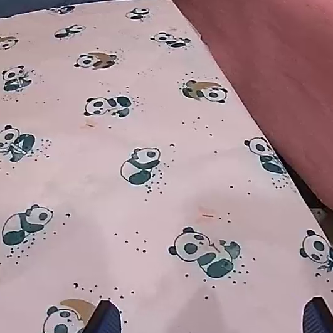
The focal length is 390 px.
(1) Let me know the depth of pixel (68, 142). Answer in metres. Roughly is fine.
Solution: Roughly 0.26 metres.
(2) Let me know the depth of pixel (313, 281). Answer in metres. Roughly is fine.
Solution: Roughly 0.19 metres.
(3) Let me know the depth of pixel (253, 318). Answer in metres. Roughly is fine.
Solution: Roughly 0.17 metres.
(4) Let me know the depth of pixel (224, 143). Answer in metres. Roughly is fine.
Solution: Roughly 0.26 metres.
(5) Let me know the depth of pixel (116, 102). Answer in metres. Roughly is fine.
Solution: Roughly 0.29 metres.
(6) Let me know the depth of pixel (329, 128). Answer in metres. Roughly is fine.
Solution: Roughly 0.42 metres.
